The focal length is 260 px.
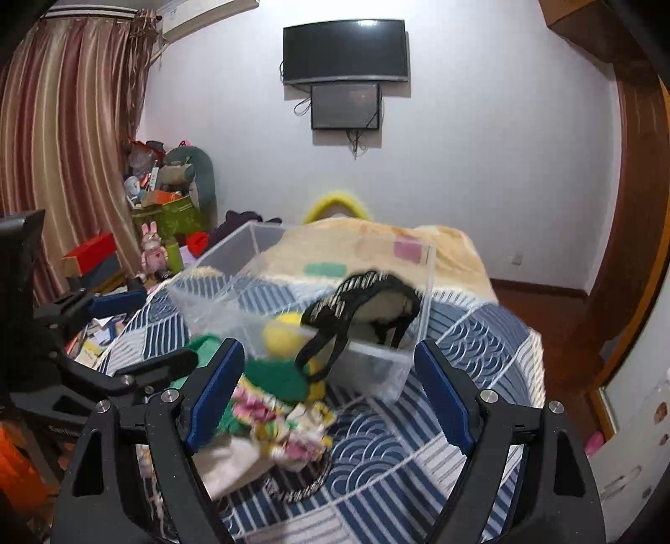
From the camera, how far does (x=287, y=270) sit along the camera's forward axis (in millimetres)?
373

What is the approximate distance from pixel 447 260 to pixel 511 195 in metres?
1.067

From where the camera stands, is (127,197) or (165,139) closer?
(127,197)

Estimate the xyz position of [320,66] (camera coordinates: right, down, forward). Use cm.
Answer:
(-3.8, -120.6, 111.0)

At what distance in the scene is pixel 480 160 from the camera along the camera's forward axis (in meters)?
1.222

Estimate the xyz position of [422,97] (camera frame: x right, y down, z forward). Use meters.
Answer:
(0.538, -1.024, 1.135)

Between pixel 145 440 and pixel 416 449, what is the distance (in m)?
0.188

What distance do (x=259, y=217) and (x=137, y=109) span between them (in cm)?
170.1

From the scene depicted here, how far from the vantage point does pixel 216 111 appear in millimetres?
1404

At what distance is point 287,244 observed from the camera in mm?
350

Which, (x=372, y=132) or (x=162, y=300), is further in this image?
(x=372, y=132)

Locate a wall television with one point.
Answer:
[345,50]

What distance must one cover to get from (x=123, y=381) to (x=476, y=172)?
65.92 inches

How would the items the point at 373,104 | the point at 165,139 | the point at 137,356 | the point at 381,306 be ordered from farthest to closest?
the point at 165,139, the point at 373,104, the point at 137,356, the point at 381,306

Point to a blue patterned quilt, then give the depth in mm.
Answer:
(460, 334), 235 mm

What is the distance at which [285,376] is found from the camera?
0.594 feet

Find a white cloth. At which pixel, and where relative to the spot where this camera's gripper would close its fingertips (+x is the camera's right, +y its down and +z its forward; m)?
[235,459], offset (-0.065, 0.088, 0.009)

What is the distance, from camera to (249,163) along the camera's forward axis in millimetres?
1560

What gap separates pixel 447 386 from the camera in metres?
0.077

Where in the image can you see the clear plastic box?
[218,267]

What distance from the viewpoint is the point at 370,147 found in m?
1.363

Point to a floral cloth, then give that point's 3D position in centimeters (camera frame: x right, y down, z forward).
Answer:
(288, 427), at (-2.4, 9.1, 13.9)
